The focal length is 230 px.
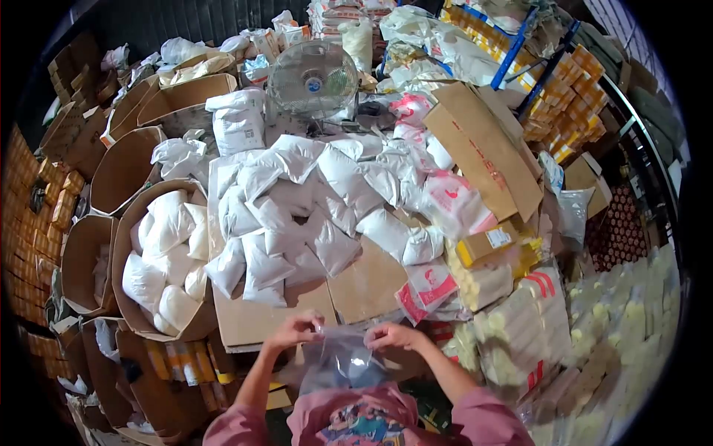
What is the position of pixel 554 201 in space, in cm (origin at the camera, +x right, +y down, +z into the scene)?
(182.9, -15.9, 139.0)

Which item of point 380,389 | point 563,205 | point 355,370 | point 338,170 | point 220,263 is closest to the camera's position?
point 380,389

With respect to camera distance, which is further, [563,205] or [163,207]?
[563,205]

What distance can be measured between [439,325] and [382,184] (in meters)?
0.958

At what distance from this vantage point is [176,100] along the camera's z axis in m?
1.319

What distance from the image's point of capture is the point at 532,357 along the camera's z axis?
62.8 centimetres

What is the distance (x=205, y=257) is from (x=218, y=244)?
0.204 m

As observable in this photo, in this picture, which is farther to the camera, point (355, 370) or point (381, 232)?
point (381, 232)

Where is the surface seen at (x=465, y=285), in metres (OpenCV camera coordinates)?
(0.504, 0.279, 0.853)

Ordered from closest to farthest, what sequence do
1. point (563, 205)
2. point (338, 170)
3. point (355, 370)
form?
point (355, 370) → point (338, 170) → point (563, 205)

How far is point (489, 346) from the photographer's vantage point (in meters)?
0.793

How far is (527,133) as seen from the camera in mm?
1338

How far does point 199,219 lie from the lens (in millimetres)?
950

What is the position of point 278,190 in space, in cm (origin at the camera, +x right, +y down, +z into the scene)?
(-25.7, -10.8, 82.5)

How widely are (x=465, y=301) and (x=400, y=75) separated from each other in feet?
6.312

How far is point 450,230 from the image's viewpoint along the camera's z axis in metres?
0.846

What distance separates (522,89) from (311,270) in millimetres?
1863

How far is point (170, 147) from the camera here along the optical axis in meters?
0.991

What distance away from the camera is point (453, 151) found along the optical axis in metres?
0.938

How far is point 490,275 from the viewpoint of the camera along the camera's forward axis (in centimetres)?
78.2

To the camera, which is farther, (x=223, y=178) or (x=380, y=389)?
(x=223, y=178)

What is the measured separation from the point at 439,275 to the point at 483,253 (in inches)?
9.00

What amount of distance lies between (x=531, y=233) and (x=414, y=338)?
1132 millimetres
